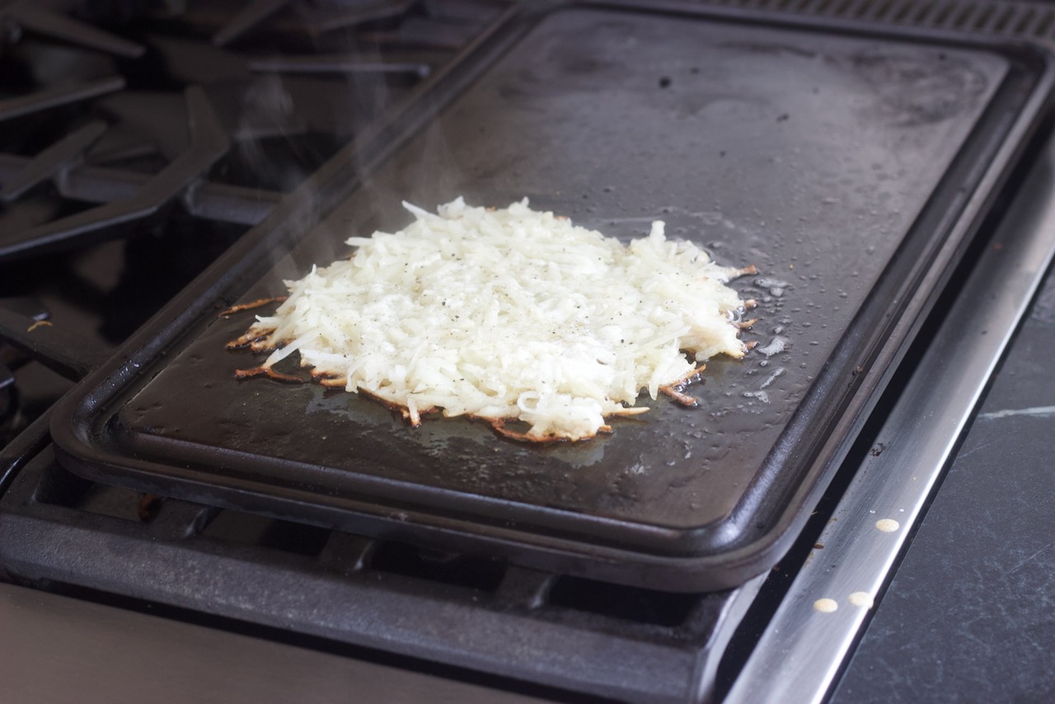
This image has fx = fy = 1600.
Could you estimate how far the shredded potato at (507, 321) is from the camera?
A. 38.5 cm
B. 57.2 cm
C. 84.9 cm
B.

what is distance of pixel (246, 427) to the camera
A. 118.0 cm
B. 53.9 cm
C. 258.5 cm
B.

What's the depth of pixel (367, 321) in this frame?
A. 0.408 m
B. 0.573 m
B.

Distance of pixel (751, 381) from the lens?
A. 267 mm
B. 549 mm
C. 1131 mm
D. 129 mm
B.

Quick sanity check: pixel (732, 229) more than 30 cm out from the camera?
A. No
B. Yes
B.

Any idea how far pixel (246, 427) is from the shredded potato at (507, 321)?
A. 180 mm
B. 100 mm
B.

